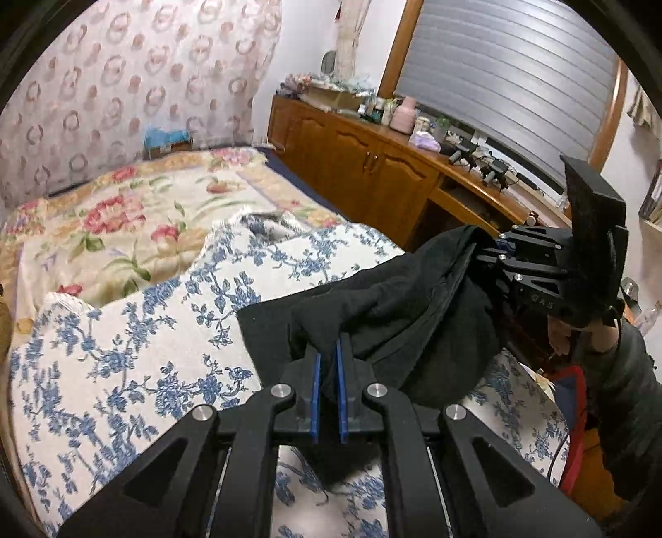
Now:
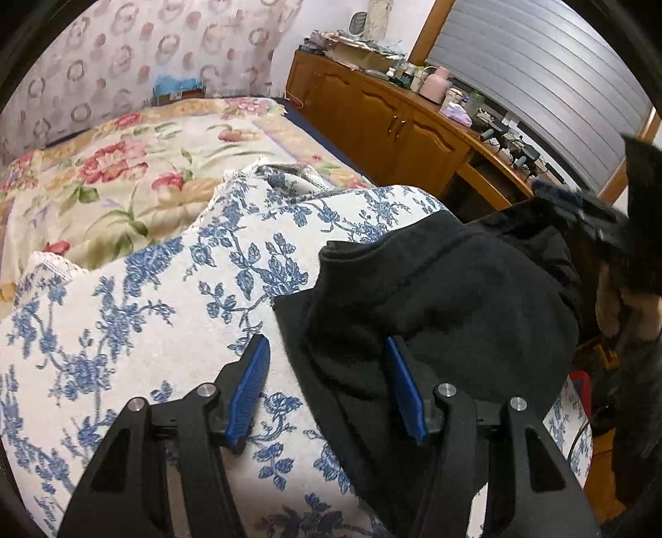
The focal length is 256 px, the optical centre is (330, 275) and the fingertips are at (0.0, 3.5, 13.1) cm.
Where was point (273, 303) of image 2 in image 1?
[237, 314]
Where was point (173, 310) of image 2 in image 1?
[175, 320]
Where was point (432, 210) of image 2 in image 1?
[370, 241]
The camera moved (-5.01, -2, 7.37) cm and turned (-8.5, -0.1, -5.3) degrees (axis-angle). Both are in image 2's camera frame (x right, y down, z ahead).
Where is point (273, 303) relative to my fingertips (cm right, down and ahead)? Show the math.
In image 1: (237, 314)
Lens distortion: too large to triangulate
Estimated depth ≈ 14.0 cm
Right of the camera = (x - centre x) * depth / focal length = (273 - 330) * 14.0 / 256 = -3.1 cm
Down from the camera = (y - centre y) * depth / focal length = (303 - 275) * 14.0 / 256 = 1.5 cm
From the fingertips = (right, down, depth) - fingertips = (-3.1, 1.5, 14.0) - (0.0, 3.5, 13.1) = (-3.1, -2.0, 0.9) cm
Would the fingertips close on that exact spot? maybe
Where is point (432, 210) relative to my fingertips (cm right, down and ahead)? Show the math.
In image 1: (370, 241)
Lens distortion: too large to triangulate
Estimated depth ≈ 25.4 cm
Right of the camera ≈ 11.0 cm
Down from the camera ≈ -7.0 cm
From the fingertips = (right, down, depth) - fingertips = (11.0, -7.0, 25.4) - (0.0, 3.5, 13.1) = (11.0, -10.5, 12.3) cm
Would the fingertips close on that exact spot? no
